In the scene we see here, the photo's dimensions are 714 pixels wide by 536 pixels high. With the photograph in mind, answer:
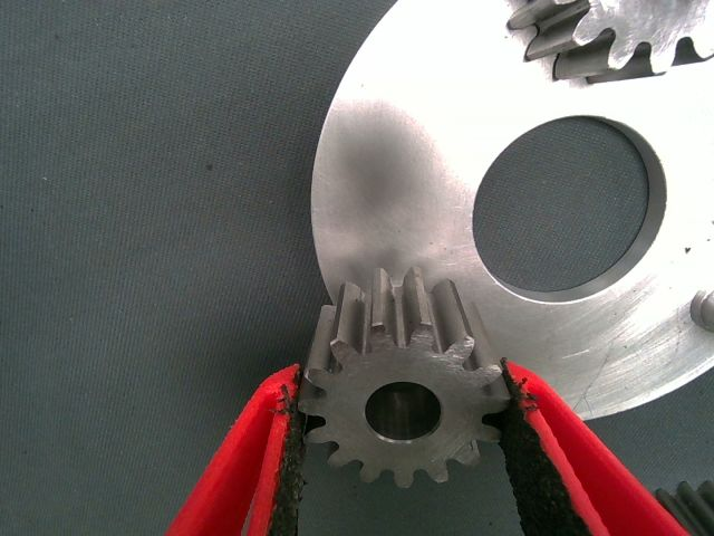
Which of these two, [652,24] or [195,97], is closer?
[652,24]

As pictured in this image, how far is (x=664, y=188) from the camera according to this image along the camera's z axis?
11.2 cm

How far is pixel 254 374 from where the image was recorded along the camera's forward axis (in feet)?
0.468

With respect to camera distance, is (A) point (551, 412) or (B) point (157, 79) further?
(B) point (157, 79)

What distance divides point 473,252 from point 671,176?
5.4 centimetres

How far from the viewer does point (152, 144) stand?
0.118 metres

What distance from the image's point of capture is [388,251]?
0.119 meters

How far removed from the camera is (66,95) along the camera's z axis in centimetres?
11.4

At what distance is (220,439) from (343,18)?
0.138m

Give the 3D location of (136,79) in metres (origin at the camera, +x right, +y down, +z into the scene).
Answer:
(-0.059, -0.052, 0.112)

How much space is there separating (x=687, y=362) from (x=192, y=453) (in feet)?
0.547

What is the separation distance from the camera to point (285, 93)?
0.112m

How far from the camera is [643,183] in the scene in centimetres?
11.7

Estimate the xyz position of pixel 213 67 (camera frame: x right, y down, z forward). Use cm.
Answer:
(-3.8, -5.4, 11.1)

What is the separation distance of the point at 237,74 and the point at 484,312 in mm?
94

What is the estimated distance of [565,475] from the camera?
6.3 cm

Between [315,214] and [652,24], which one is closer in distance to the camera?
[652,24]

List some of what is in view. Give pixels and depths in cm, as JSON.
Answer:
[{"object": "disc", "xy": [424, 168], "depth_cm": 11.1}]
